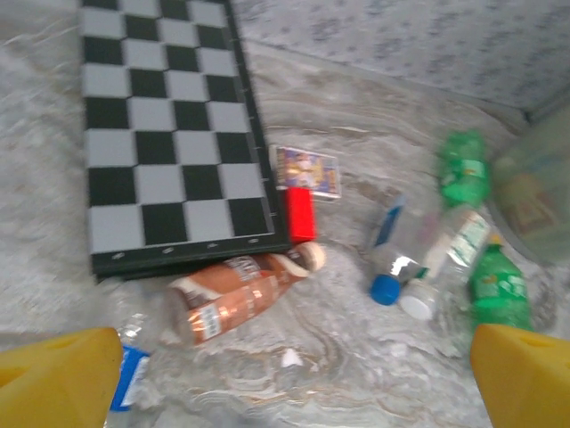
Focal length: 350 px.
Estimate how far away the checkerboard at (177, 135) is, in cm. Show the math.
Physical size: about 17.4 cm
Opposite edges: (86, 139), (261, 132)
Size in pixels = sqrt((261 - 86)^2 + (139 - 132)^2) = 175 px
Distance from the camera = focal length * physical size / size in pixels = 350 * 17.4 / 175 = 34.8 cm
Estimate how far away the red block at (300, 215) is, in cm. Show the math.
Physical size: about 6.4 cm
Opposite edges: (295, 186), (305, 240)
Size in pixels = sqrt((305 - 295)^2 + (240 - 186)^2) = 55 px
Distance from the camera = focal length * physical size / size in pixels = 350 * 6.4 / 55 = 40.7 cm
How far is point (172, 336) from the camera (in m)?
0.32
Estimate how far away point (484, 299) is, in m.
0.44
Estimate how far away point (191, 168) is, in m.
0.34
